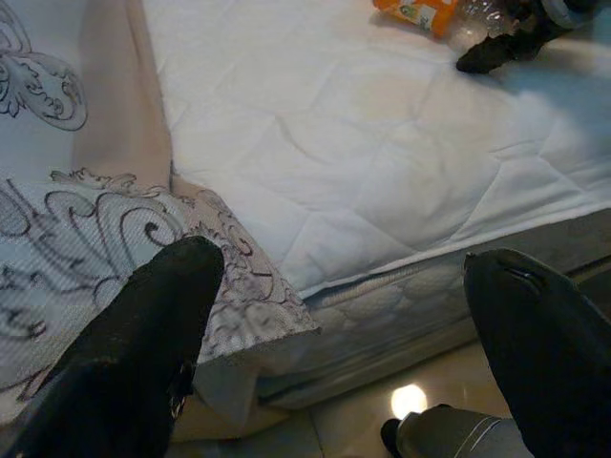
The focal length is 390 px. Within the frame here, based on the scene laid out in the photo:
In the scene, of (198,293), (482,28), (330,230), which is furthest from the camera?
(482,28)

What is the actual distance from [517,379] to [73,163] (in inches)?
13.84

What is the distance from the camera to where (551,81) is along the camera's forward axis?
0.383 metres

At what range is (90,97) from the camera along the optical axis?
1.291ft

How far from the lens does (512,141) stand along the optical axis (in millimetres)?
372

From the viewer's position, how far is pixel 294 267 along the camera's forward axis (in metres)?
0.361

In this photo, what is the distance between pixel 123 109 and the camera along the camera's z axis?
426 millimetres

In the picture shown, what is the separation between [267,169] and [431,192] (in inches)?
6.36

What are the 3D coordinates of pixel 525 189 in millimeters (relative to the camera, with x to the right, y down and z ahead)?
(211, -39, 372)

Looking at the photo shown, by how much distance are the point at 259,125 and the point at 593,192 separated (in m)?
0.342

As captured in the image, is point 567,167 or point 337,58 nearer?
point 567,167

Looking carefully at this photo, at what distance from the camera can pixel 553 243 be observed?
43.2 centimetres

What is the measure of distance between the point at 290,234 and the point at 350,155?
9.9 cm

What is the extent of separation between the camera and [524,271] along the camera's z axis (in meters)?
0.080

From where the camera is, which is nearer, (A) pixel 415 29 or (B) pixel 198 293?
(B) pixel 198 293

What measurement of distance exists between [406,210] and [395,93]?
0.130m

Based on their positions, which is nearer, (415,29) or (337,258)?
(337,258)

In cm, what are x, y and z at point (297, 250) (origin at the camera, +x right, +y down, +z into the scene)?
(-0.9, 2.0, 36.2)

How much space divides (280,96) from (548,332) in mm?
412

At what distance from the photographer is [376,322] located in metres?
0.462

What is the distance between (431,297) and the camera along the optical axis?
45.3cm

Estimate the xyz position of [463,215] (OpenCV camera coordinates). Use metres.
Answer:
(0.150, -0.014, 0.372)

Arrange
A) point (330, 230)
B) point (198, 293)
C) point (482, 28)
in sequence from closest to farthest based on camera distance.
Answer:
point (198, 293), point (330, 230), point (482, 28)
